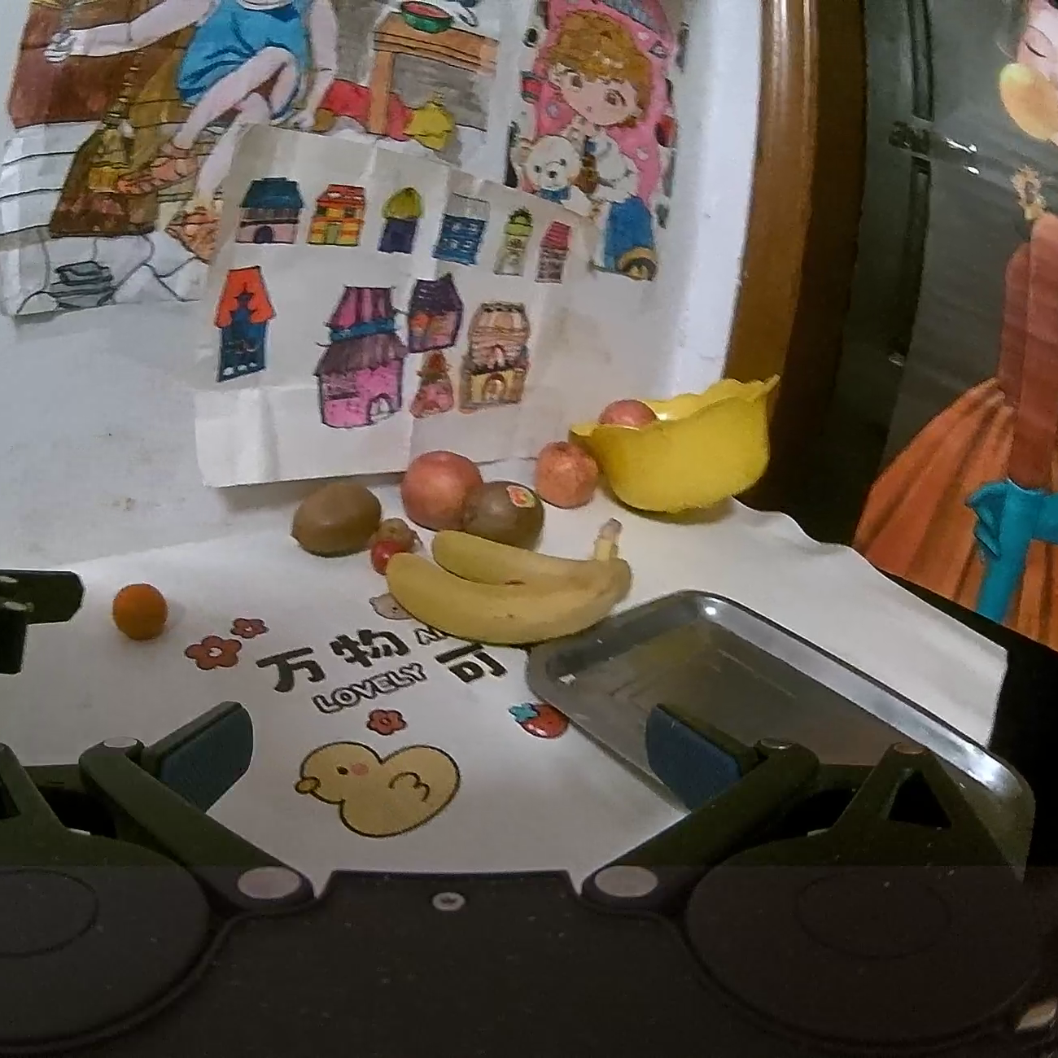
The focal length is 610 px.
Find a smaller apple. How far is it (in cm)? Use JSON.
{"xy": [566, 475], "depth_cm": 55.4}
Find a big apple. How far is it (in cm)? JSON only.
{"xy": [440, 489], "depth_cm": 47.0}
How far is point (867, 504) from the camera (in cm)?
76.0
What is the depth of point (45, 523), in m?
0.346
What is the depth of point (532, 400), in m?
0.582
